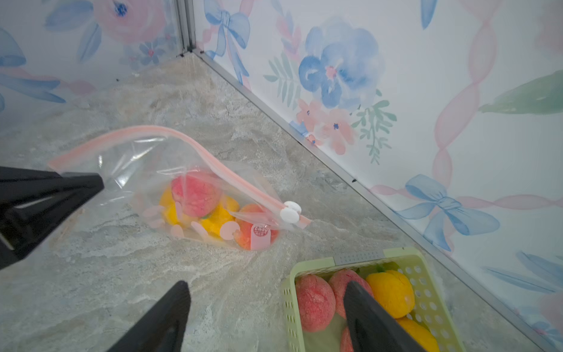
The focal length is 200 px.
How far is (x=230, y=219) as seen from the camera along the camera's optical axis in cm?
25.8

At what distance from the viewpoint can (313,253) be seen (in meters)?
0.354

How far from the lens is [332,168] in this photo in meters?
0.458

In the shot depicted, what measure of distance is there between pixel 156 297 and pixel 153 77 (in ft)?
1.345

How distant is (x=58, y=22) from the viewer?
1.082 ft

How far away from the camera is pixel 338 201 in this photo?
41.8 centimetres

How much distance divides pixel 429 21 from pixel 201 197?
35.0 cm

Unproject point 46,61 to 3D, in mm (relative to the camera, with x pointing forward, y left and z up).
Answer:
(346, 435, 198)

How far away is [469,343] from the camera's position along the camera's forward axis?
1.189 feet

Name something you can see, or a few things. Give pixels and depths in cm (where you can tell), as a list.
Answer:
- round white slider [290,212]
- rosy pink peach [196,194]: 23.4 cm
- marble-look tabletop [118,277]: 26.1 cm

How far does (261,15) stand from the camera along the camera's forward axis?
387 mm

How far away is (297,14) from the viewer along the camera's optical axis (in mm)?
350

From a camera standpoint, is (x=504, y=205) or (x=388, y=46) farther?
(x=504, y=205)

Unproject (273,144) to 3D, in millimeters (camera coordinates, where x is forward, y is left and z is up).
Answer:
(440, 19, 65)

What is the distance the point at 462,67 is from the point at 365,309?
0.332 meters

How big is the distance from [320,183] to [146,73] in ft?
1.451

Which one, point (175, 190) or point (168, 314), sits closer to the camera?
point (168, 314)

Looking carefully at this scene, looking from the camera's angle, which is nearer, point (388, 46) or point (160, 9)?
point (388, 46)
